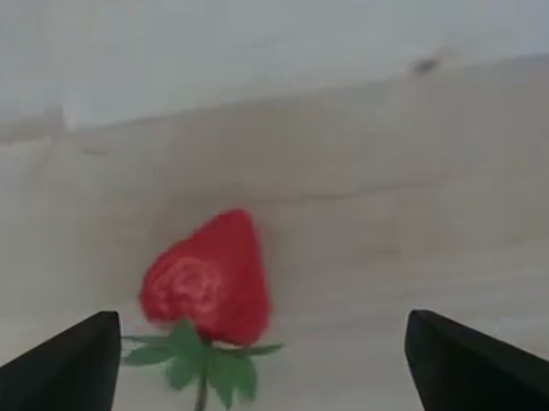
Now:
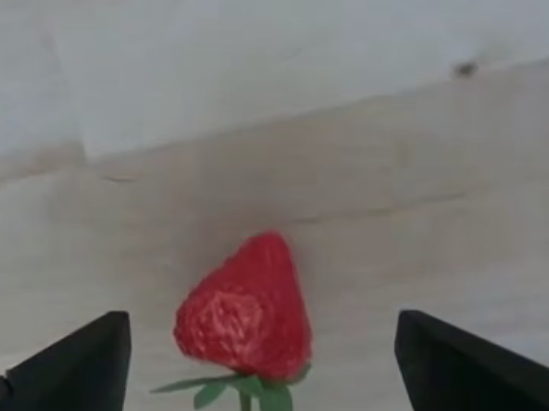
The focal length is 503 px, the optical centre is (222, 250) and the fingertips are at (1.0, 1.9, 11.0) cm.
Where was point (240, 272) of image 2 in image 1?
[206, 245]
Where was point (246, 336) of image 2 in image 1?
[206, 297]
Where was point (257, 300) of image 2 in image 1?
[220, 268]
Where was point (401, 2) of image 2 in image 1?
[368, 0]
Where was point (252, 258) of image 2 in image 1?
[219, 233]
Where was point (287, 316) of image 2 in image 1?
[249, 286]
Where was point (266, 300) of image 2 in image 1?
[229, 270]
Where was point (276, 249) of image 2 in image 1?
[242, 226]
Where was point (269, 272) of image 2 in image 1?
[235, 247]
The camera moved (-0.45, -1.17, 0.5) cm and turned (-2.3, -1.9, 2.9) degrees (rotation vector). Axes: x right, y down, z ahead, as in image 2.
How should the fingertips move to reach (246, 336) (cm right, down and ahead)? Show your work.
Same point in image 1: (206, 297)
Lens distortion: small
Without the rotation = (206, 297) rotated by (2.3, 1.9, -2.9) degrees = (225, 277)
Parallax in y = 277 - 336 = -59 px
Pixels from centre = 277 - 250 = 27 px
Depth = (focal length · move down - pixels from centre · move ahead) / parallax = (503 · (-1.17) - 27 · 0.5) / (-59) = (-588.51 - 13.5) / (-59) = -602.01 / (-59) = 10.2 cm
Right of the camera = (x - centre x) · depth / focal length = (246 - 222) · 10.2 / 503 = 0.5 cm
Down from the camera = (y - centre y) · depth / focal length = (336 - 250) · 10.2 / 503 = 1.7 cm
Offset = (right, down, depth) - fingertips = (0.5, 1.7, 10.2) - (1.0, 1.9, 11.0) = (-0.5, -0.2, -0.8) cm
Between the fingers? yes
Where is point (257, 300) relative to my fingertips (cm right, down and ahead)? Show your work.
Same point in image 1: (220, 268)
Lens distortion: small
Without the rotation = (220, 268) rotated by (2.3, 1.9, -2.9) degrees = (237, 247)
Parallax in y = 247 - 300 = -53 px
Pixels from centre = 247 - 250 = -3 px
Depth = (focal length · move down - pixels from centre · move ahead) / parallax = (503 · (-1.17) - (-3) · 0.5) / (-53) = (-588.51 - (-1.5)) / (-53) = -587.01 / (-53) = 11.1 cm
Right of the camera = (x - centre x) · depth / focal length = (257 - 222) · 11.1 / 503 = 0.8 cm
Down from the camera = (y - centre y) · depth / focal length = (300 - 250) · 11.1 / 503 = 1.1 cm
Offset = (right, down, depth) - fingertips = (0.8, 1.1, 11.1) - (1.0, 1.9, 11.0) = (-0.2, -0.8, 0.1) cm
Between the fingers? yes
